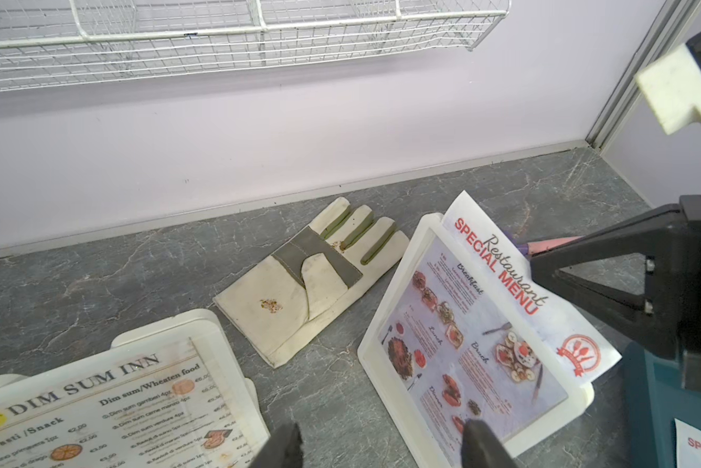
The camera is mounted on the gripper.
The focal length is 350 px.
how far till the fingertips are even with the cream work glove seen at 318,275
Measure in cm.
35.8 centimetres along the approach axis.
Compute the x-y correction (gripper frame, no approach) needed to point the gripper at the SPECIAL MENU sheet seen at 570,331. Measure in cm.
Go 11.4 centimetres to the right and 4.8 centimetres down.
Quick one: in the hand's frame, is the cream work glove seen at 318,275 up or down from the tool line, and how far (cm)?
The TCP, moving up or down in gripper coordinates to center on the cream work glove seen at 318,275, needs to go 17.2 centimetres down.
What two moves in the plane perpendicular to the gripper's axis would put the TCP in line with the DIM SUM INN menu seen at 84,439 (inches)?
In the gripper frame, pointing the fingers straight at the DIM SUM INN menu seen at 84,439 calls for a shift of 7.5 inches to the left and 4.9 inches down.
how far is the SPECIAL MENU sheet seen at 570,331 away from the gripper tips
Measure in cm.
Approximately 15.9 centimetres.
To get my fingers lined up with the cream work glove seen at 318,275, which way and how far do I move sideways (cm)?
Just about 7.7 centimetres to the left.
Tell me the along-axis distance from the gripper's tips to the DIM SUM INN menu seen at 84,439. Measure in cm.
About 9.1 centimetres, forward only.
